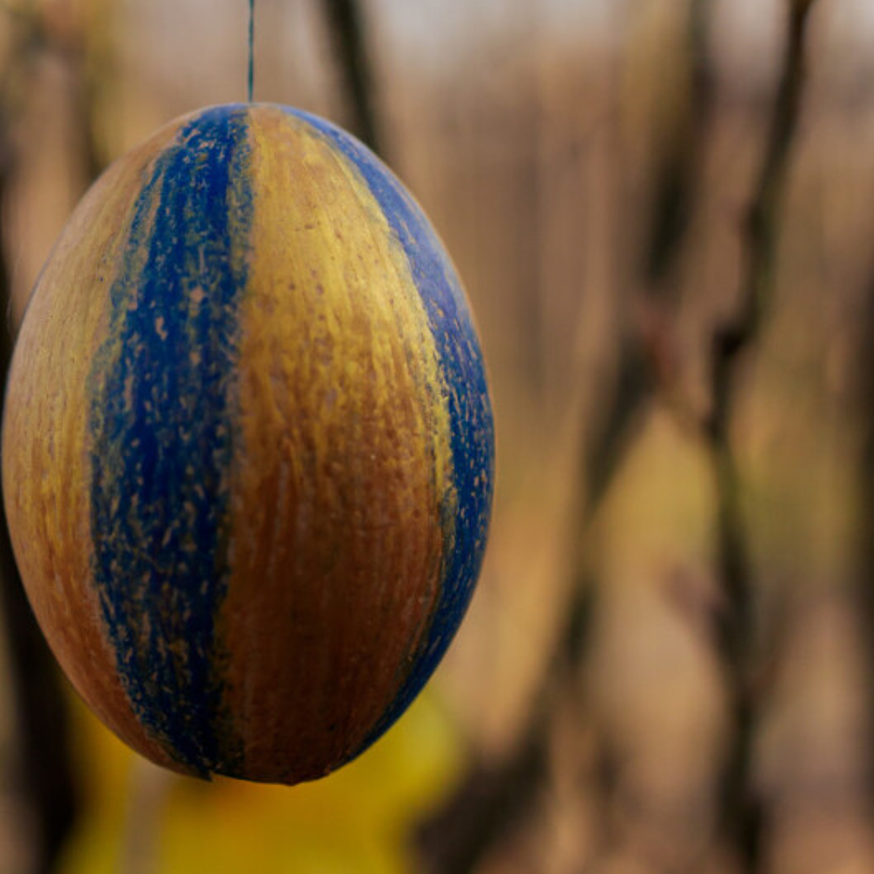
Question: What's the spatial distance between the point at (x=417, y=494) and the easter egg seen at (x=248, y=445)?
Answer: 0.017m

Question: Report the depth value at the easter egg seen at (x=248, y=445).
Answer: 0.175m

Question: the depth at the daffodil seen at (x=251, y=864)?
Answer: 0.320m

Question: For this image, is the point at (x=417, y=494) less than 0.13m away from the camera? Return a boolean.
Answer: False

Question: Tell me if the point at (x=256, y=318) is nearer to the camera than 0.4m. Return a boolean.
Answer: True

